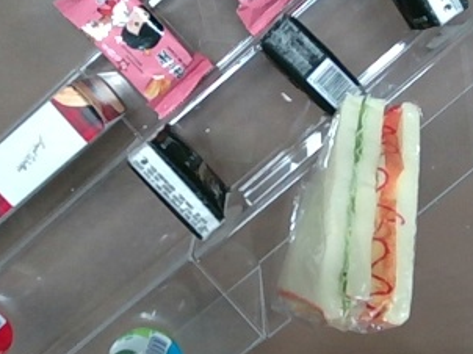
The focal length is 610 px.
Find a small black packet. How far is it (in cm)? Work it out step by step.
Pixel: (310, 65)
Endpoints: (272, 27), (343, 97)
Size in the image = √((343 - 272)² + (97 - 27)²) = 100 px
Real size ≈ 6.4 cm
Depth = focal length · real size / size in the image = 610 · 6.4 / 100 = 39.0 cm
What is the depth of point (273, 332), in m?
0.525
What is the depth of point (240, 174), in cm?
54.6
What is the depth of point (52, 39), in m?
0.521
